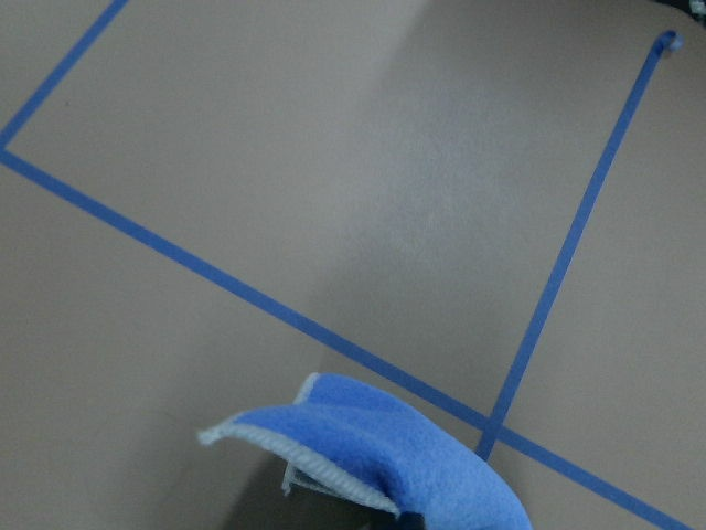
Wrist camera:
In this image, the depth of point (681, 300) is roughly 38.5 cm.
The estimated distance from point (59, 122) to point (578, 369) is 41.6 cm.
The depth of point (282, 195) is 37.5 cm.
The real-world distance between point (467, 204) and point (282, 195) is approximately 13.9 cm.
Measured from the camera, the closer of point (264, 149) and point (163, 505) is point (163, 505).
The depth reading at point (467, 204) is 38.8 cm.
